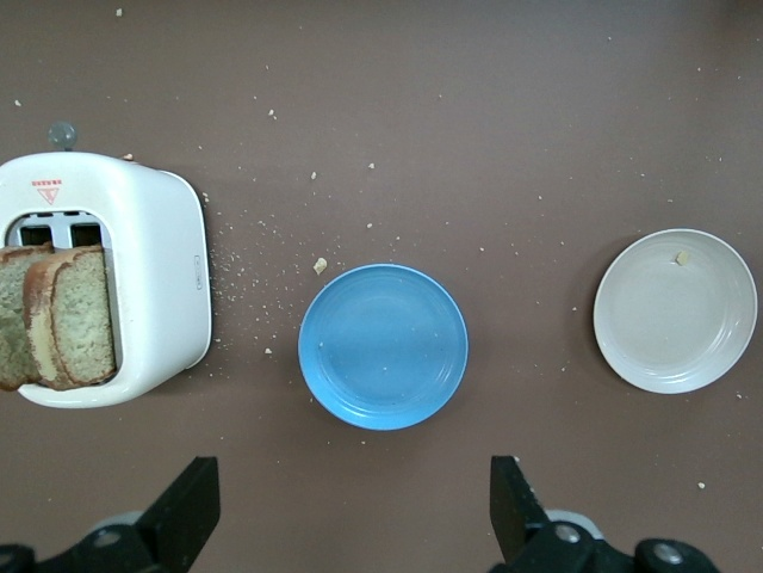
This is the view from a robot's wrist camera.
Input: Dragging the white toaster to the right in the image: toward the centre or away from the centre?
Output: toward the centre
Input: Looking through the wrist camera, on which side of the gripper would you find the white toaster: right or left?
Output: left
